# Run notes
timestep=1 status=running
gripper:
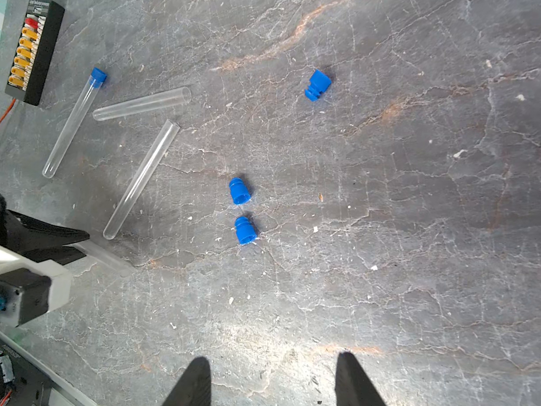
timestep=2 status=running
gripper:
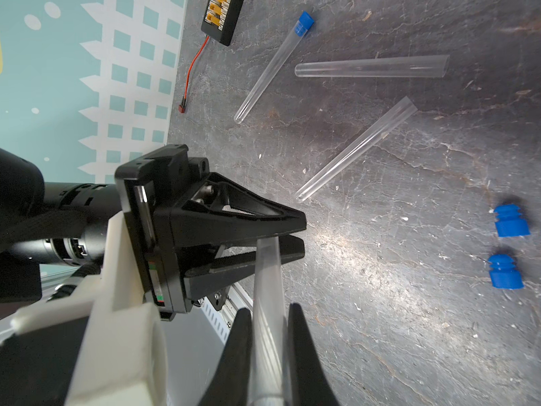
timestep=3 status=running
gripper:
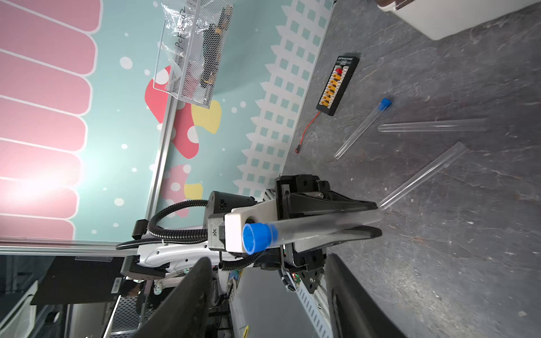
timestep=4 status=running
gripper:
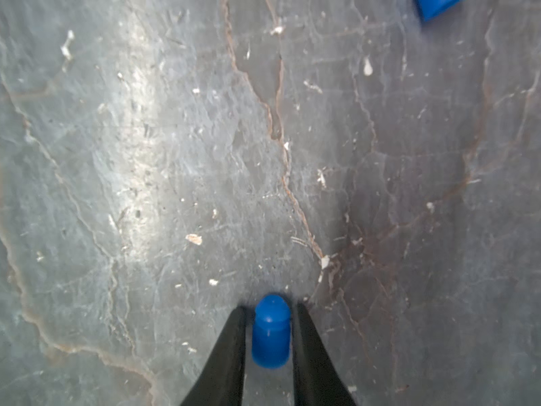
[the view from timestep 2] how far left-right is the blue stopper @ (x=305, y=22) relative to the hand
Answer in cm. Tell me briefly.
Roughly 4.5cm right for the blue stopper @ (x=305, y=22).
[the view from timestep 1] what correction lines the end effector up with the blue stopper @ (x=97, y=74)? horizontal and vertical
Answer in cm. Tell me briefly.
Shift 22.1cm left and 6.4cm up.
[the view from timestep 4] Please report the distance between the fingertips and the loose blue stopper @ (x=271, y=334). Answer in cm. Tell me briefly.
I estimate 0.7cm.
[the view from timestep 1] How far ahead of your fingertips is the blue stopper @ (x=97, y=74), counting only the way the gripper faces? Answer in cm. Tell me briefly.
34.6cm ahead.
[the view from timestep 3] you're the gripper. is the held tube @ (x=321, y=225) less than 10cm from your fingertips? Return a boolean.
True
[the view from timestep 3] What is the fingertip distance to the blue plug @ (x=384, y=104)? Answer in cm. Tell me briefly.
My estimate: 40.3cm.
